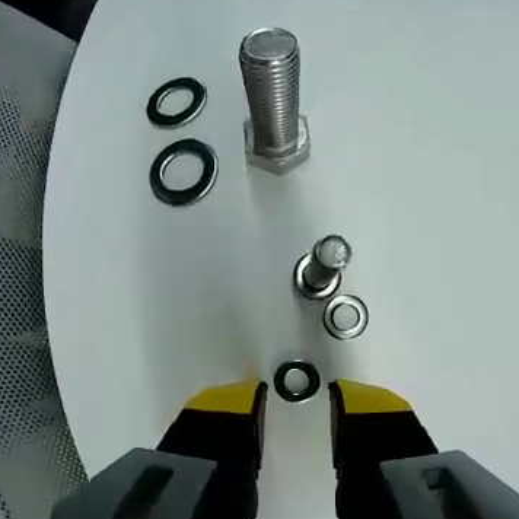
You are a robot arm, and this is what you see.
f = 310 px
What's the straight distance from the large bolt seen at [273, 96] over to the small dark washer seen at [296, 379]? Report lengths in meters. Answer in JSON.
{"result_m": 0.110}
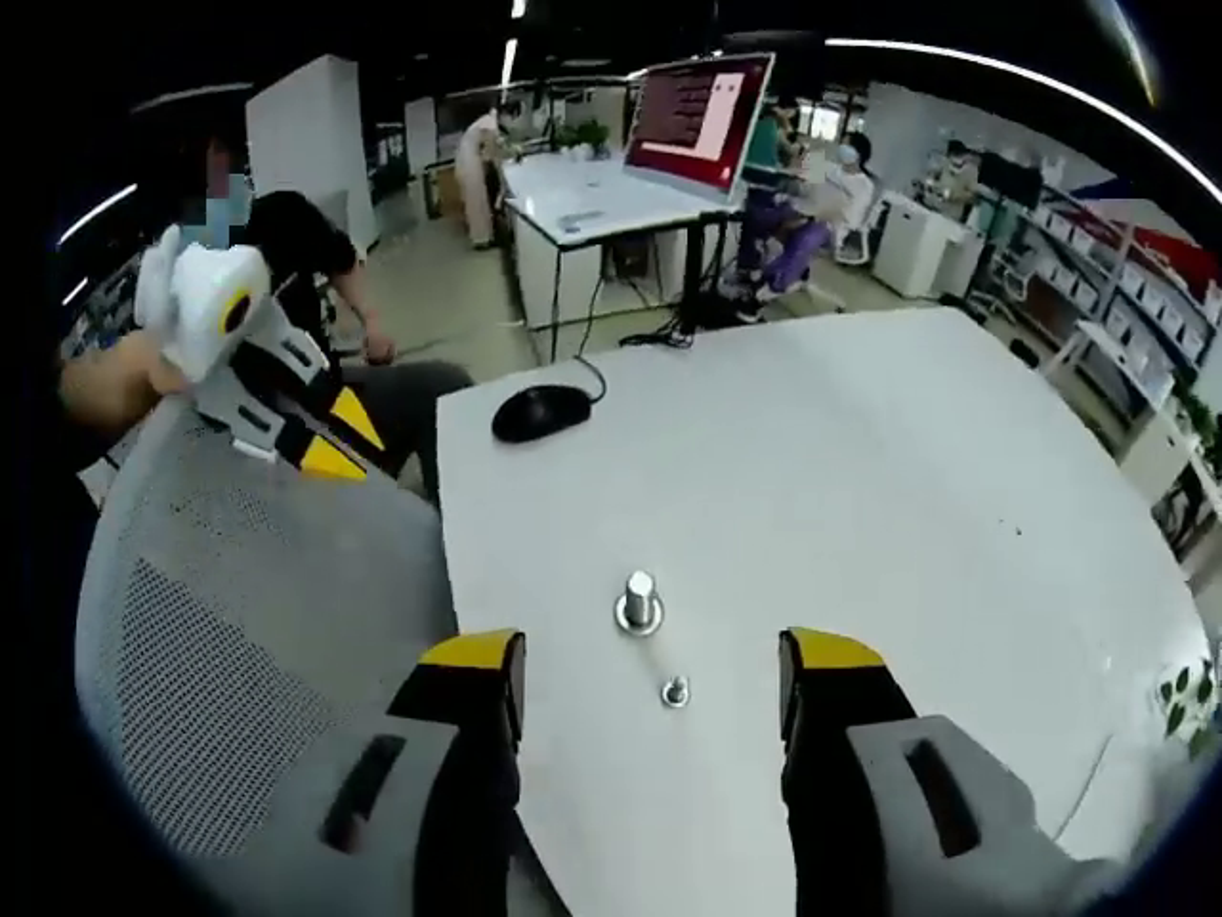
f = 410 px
What's the straight distance from the washer seen at [638, 618] over to the monitor seen at [697, 113]? Report lengths in meters. Answer in JSON.
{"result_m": 0.652}
